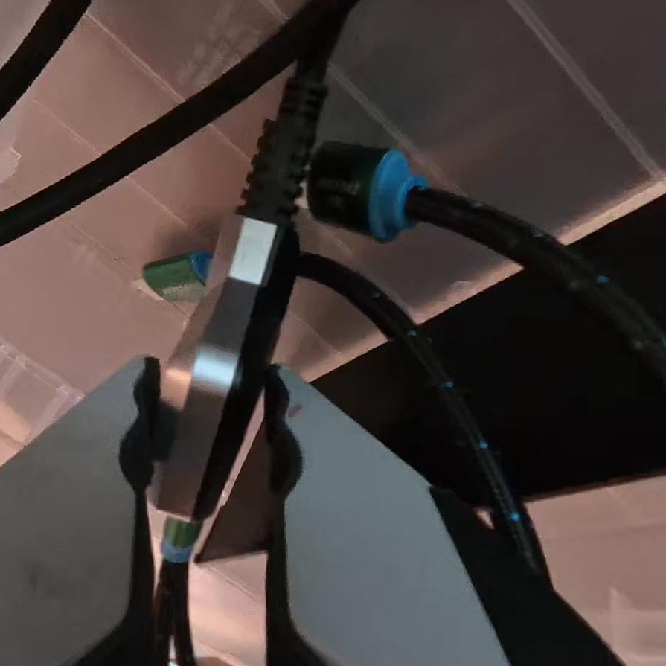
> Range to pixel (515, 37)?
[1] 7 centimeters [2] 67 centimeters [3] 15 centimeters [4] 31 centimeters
3
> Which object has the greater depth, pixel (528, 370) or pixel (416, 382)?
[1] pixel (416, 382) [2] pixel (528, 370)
1
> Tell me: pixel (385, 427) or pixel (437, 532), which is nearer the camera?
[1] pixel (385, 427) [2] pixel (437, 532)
2
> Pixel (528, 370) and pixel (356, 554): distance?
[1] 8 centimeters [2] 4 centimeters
1
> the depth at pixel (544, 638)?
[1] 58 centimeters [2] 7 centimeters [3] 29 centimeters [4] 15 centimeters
2
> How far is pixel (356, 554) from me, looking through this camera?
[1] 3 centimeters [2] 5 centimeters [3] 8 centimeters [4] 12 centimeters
3
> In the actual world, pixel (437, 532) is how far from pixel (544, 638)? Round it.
2 centimeters
